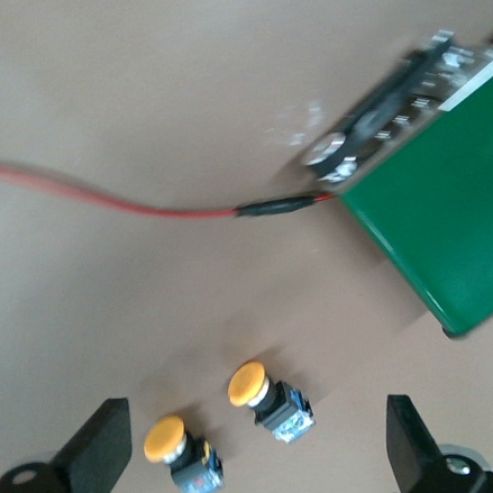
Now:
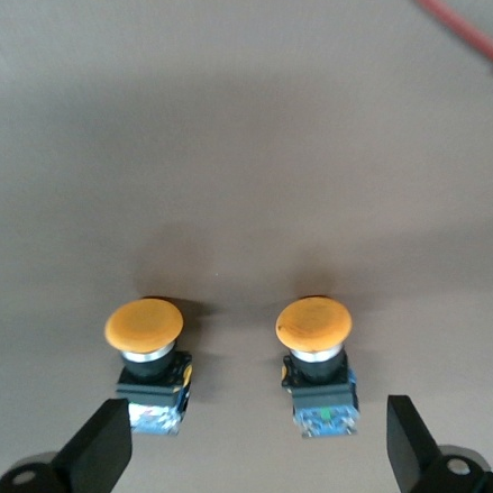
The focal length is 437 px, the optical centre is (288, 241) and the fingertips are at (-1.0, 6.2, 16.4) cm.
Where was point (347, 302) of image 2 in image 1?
[261, 357]
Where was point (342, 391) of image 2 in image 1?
[287, 407]
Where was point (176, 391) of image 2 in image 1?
[205, 460]
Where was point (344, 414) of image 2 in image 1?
[300, 417]
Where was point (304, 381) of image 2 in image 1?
[265, 414]
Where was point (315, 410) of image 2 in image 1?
[283, 425]
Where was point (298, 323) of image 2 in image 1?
[237, 388]
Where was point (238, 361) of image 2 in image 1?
[231, 424]
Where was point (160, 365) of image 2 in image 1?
[187, 453]
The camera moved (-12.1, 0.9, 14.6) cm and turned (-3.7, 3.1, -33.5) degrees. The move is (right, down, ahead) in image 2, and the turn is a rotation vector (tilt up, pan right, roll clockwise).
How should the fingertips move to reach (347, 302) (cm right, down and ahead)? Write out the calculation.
In image 1: (261, 357)
Lens distortion: small
Corrected for the turn = (261, 357) rotated by (3.7, -3.1, 33.5) degrees = (188, 289)
Shift in x = 188 - 347 = -159 px
Pixels from centre = 188 - 288 = -100 px
Depth = (focal length * move right - pixels from centre * move ahead) / shift = (437 * (-12.1) - (-100) * 14.6) / (-159) = (-5287.7 - (-1460)) / (-159) = -3827.7 / (-159) = 24.1 cm
Right of the camera = (x - centre x) * depth / focal length = (347 - 288) * 24.1 / 437 = 3.3 cm
Down from the camera = (y - centre y) * depth / focal length = (302 - 241) * 24.1 / 437 = 3.4 cm
From the fingertips = (right, down, depth) - fingertips = (3.3, 3.4, 24.1) - (-1.0, 6.2, 16.4) = (4.3, -2.8, 7.7) cm
Between the fingers? no
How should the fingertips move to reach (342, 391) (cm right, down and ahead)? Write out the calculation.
In image 1: (287, 407)
Lens distortion: small
Corrected for the turn = (287, 407) rotated by (3.7, -3.1, 33.5) degrees = (183, 344)
Shift in x = 183 - 342 = -159 px
Pixels from centre = 183 - 288 = -105 px
Depth = (focal length * move right - pixels from centre * move ahead) / shift = (437 * (-12.1) - (-105) * 14.6) / (-159) = (-5287.7 - (-1533)) / (-159) = -3754.7 / (-159) = 23.6 cm
Right of the camera = (x - centre x) * depth / focal length = (342 - 288) * 23.6 / 437 = 2.9 cm
Down from the camera = (y - centre y) * depth / focal length = (391 - 241) * 23.6 / 437 = 8.1 cm
From the fingertips = (right, down, depth) - fingertips = (2.9, 8.1, 23.6) - (-1.0, 6.2, 16.4) = (3.9, 1.9, 7.2) cm
Between the fingers? no
